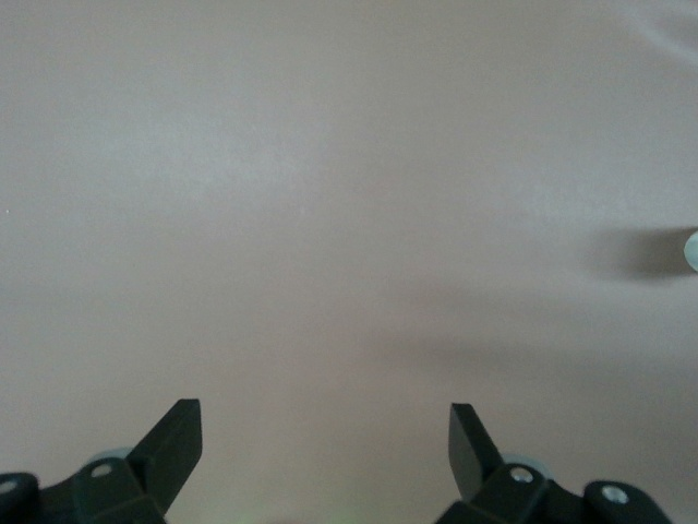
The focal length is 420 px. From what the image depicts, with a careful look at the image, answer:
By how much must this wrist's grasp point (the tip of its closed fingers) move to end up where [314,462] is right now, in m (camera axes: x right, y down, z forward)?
(-0.050, 0.250, 0.507)

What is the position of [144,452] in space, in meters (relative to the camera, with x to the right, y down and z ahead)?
(-0.058, 0.052, 0.117)

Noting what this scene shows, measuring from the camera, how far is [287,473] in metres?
0.673

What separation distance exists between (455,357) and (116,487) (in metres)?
0.604

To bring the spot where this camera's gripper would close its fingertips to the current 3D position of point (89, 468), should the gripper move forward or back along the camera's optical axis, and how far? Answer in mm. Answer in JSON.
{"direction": "back", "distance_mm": 62}

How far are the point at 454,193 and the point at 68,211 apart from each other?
1.875 ft

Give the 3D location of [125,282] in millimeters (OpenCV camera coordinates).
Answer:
(-341, 23, 633)

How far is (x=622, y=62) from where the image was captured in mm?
609

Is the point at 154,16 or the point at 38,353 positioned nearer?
the point at 154,16

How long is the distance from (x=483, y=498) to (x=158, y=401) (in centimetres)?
67.6

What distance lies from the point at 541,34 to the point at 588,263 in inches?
13.52

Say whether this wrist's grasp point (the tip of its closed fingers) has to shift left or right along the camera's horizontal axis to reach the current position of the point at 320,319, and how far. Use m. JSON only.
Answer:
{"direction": "left", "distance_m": 0.039}

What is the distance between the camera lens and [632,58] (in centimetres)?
60.9

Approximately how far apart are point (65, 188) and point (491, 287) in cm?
65.0

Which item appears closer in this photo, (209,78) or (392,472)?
(209,78)

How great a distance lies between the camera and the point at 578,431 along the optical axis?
26.51 inches

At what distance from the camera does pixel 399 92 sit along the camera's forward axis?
0.609m

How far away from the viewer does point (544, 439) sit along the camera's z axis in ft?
2.211

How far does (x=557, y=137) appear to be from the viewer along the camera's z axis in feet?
2.035

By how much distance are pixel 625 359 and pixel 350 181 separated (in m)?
0.513

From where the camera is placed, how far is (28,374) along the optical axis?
64.6 centimetres

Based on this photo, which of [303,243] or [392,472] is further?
[392,472]

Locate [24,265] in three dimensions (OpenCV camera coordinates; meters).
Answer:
(-0.491, -0.001, 0.627)

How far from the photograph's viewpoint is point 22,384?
64.8 cm

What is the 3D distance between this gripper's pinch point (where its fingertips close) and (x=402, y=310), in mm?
489
